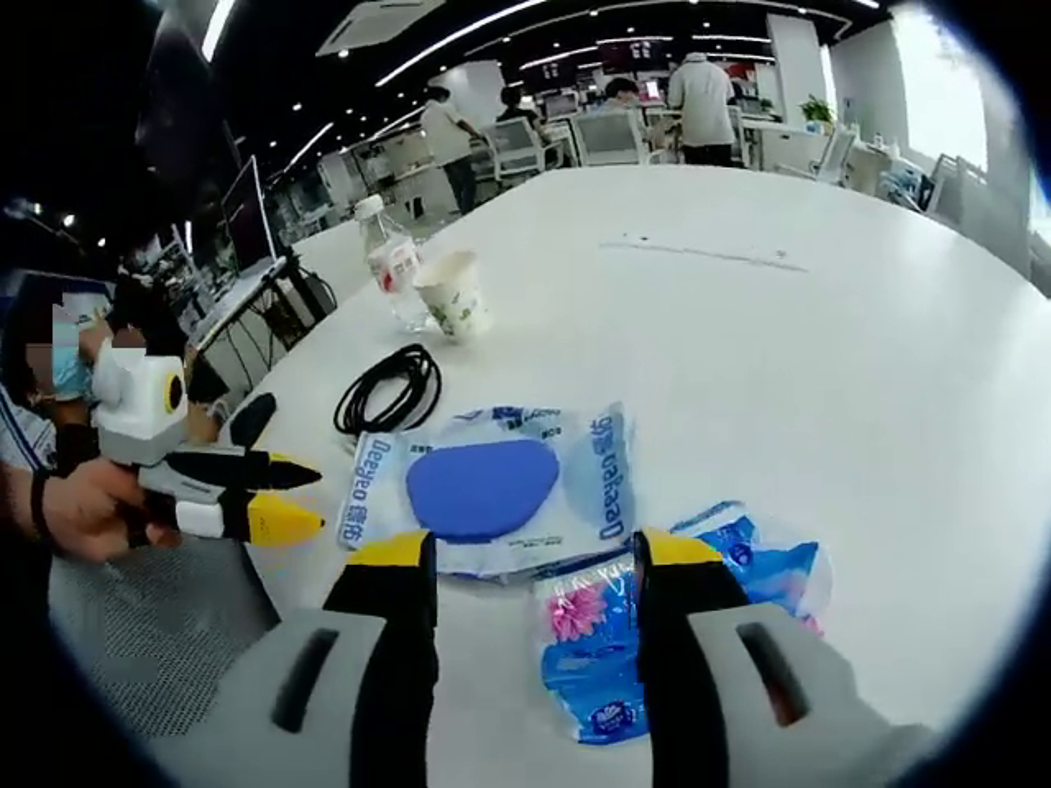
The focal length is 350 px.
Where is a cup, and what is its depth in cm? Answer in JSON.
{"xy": [447, 283], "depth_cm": 30.8}
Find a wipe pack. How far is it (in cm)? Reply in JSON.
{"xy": [585, 517], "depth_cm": 18.4}
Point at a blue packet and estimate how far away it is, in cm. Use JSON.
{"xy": [585, 600], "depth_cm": 15.1}
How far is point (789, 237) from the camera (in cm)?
35.9
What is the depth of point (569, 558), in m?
0.167
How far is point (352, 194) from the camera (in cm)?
422.9
